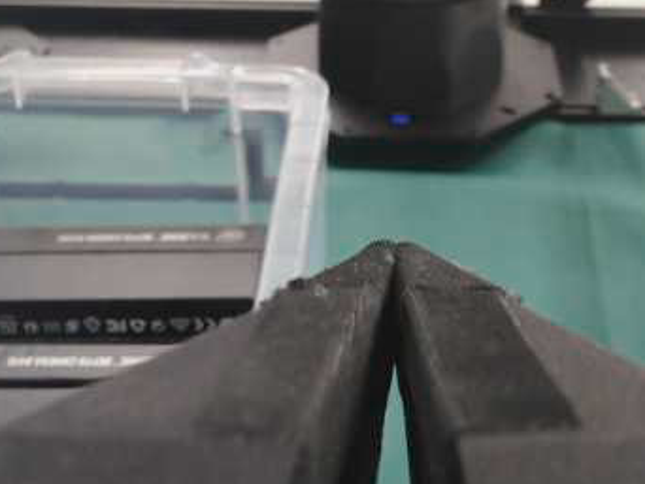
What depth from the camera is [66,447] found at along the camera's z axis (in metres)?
0.06

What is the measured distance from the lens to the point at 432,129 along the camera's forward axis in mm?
723

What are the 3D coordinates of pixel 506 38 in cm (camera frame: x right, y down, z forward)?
(12.8, -14.2, 82.9)

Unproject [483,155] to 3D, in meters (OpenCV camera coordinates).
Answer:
(0.097, -0.052, 0.719)

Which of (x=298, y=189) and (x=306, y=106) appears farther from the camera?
(x=306, y=106)

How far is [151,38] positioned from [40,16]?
84mm

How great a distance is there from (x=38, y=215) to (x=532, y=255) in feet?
0.83

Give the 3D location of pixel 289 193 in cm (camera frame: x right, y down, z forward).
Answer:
(-1.1, -1.7, 41.6)

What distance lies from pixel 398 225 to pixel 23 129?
214mm

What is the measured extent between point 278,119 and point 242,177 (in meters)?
0.04

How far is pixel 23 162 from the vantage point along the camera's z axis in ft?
1.81

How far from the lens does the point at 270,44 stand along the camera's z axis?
2.692 ft

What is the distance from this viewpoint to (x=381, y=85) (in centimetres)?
73.9

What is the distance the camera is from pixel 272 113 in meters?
0.51

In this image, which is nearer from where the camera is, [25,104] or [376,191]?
[25,104]

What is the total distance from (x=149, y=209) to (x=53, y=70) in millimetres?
84

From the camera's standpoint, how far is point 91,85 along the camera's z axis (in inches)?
20.46

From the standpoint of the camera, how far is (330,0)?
741 mm

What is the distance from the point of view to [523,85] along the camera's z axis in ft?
2.52

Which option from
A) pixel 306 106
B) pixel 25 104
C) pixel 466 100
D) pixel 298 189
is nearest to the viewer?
pixel 298 189

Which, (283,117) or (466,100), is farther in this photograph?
(466,100)

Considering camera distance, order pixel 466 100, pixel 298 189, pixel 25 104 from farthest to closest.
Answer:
pixel 466 100 → pixel 25 104 → pixel 298 189

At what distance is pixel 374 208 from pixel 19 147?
20.7 centimetres
